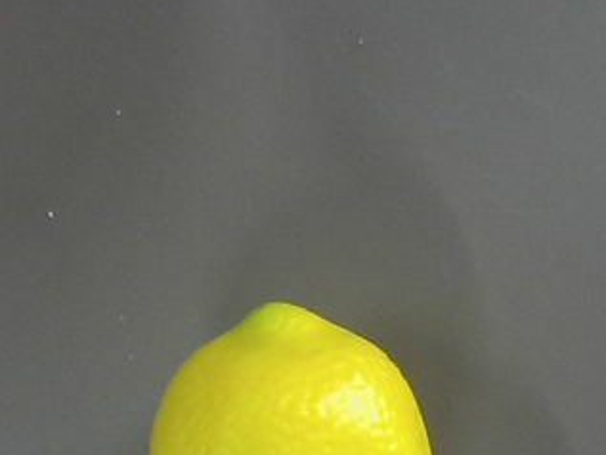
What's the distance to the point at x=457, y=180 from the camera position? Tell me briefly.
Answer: I'd estimate 23.4 centimeters.
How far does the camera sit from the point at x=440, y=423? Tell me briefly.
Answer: About 23.4 centimeters.
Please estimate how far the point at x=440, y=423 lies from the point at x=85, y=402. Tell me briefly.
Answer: Close to 9.5 centimeters.
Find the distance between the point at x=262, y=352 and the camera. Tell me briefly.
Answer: Approximately 19.3 centimeters.
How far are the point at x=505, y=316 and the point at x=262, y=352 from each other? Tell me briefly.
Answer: About 7.4 centimeters, straight-line.
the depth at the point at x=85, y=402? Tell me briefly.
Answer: 23.8 centimeters.
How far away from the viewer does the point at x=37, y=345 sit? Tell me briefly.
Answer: I'd estimate 23.8 centimeters.
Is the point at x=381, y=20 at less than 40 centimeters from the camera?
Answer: Yes
